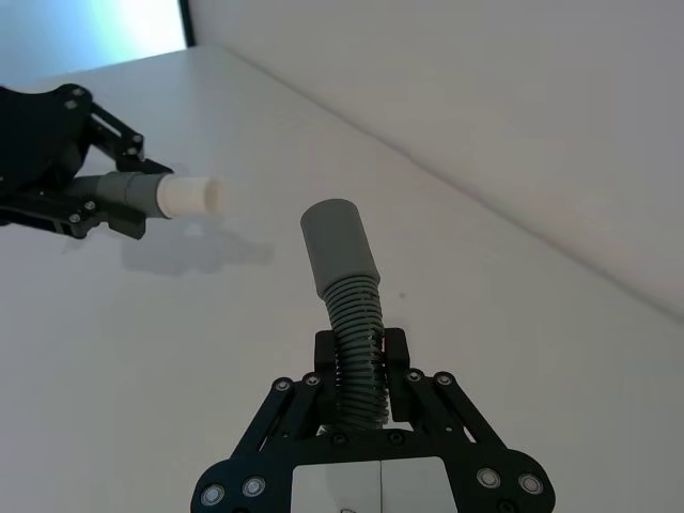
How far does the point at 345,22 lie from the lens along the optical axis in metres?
0.46

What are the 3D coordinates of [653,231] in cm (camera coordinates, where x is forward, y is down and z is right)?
(37.1, -2.2, 27.6)

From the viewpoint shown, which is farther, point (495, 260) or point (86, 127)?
point (495, 260)

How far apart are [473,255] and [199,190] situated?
0.24m

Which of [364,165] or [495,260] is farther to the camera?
[364,165]

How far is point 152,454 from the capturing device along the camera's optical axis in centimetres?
27.1

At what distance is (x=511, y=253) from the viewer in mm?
374

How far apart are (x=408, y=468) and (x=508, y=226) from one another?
331mm

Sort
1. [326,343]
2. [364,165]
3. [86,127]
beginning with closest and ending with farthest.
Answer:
1. [326,343]
2. [86,127]
3. [364,165]

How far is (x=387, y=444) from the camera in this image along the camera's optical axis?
0.11 m

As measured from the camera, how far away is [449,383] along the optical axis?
0.15 meters

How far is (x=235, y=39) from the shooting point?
609mm

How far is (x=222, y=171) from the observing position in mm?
441

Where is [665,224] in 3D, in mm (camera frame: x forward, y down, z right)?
(363, -28, 281)

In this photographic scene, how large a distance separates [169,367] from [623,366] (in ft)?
1.11

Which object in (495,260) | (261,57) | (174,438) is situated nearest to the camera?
(174,438)

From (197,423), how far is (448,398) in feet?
0.68

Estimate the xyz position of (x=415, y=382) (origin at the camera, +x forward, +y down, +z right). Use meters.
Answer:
(0.145, 0.043, 0.025)

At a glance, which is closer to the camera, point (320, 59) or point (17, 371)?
point (17, 371)

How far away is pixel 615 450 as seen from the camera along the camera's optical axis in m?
0.28

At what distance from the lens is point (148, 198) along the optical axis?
225 millimetres

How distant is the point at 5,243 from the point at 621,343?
53.5 cm

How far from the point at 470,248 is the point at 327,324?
0.485ft
